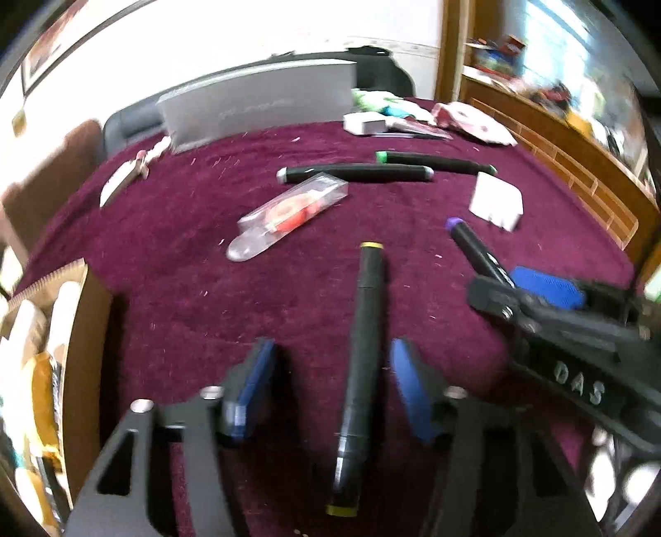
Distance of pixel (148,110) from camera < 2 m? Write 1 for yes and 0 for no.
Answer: 1
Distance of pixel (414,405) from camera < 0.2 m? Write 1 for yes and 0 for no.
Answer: 1
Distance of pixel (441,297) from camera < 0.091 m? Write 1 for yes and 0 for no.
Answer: 0
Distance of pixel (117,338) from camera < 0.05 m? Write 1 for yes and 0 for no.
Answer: 0
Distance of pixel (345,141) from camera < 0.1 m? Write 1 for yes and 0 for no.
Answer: 0
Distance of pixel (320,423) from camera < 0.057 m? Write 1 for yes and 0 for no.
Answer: 0
